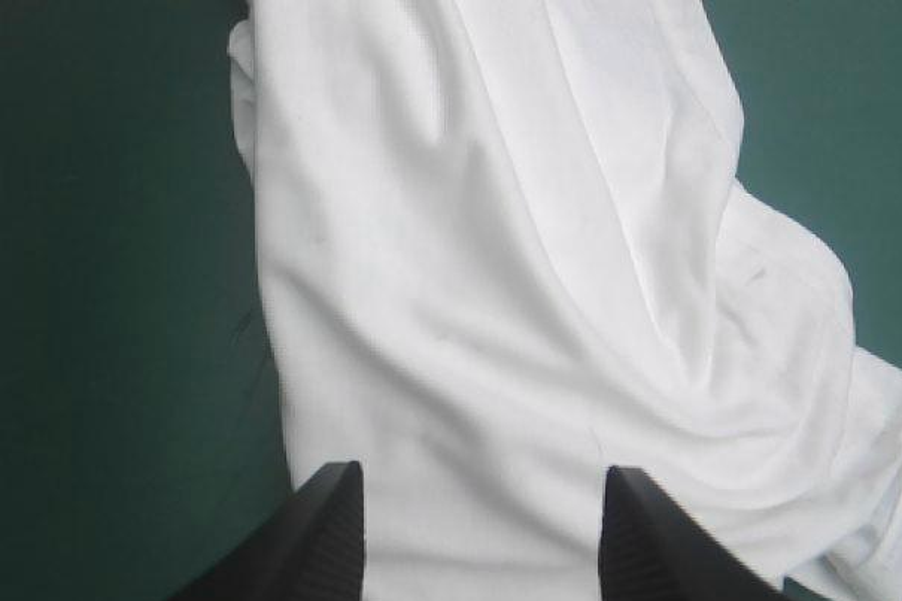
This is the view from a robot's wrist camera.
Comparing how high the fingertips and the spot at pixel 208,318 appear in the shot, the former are lower.
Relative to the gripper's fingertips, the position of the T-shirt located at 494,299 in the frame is higher.
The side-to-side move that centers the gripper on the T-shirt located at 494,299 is 0.5 cm to the right.
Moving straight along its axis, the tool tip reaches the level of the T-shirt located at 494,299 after 15.1 cm.
